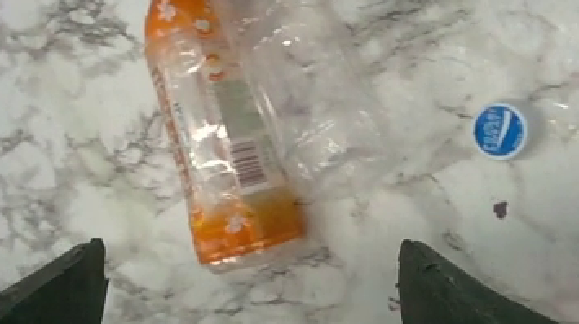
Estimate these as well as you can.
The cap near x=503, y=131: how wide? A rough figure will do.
It measures about 27 millimetres.
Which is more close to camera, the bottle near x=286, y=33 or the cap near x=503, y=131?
Looks like the cap.
